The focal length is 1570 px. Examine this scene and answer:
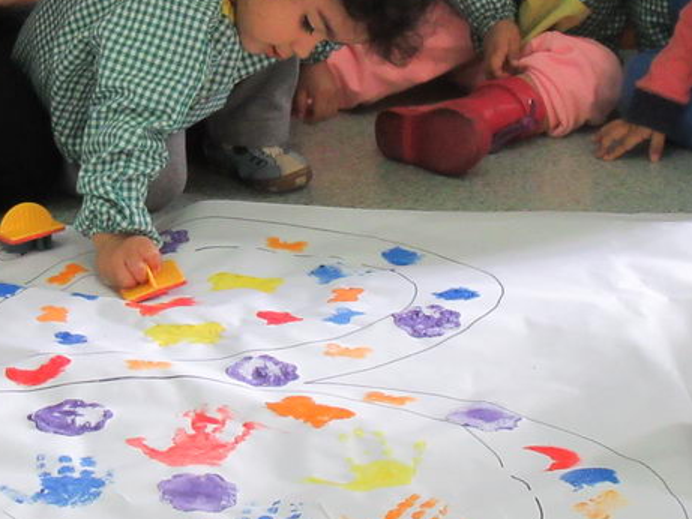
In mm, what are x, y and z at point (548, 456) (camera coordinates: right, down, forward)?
(142, 139, 1110)

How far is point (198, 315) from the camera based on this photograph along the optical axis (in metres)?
1.36

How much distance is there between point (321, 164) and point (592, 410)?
73cm

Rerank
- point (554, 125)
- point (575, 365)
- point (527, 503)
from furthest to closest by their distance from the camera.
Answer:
point (554, 125) → point (575, 365) → point (527, 503)

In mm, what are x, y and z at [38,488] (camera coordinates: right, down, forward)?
(-212, 157, 1070)

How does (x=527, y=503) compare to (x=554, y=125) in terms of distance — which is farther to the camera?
(x=554, y=125)

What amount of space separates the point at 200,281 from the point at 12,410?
0.30 m

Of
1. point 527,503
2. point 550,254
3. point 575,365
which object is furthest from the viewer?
point 550,254

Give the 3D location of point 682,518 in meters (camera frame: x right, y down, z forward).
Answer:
(0.22, 0.17, 1.03)

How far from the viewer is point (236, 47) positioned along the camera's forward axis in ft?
5.13

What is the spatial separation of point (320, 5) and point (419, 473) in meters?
0.53

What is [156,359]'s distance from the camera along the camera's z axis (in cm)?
127

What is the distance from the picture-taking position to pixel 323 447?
113 centimetres

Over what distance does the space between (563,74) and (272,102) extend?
1.26 feet

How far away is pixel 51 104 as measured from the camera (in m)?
1.63

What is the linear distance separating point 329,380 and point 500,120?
2.12 feet

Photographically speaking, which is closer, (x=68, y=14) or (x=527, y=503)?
(x=527, y=503)

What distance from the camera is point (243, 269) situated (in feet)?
4.82

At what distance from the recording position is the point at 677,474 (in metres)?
1.08

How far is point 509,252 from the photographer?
1491 millimetres

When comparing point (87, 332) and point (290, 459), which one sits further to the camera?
point (87, 332)

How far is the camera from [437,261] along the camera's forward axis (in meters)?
1.48

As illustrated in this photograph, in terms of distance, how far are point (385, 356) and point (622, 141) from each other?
25.7 inches
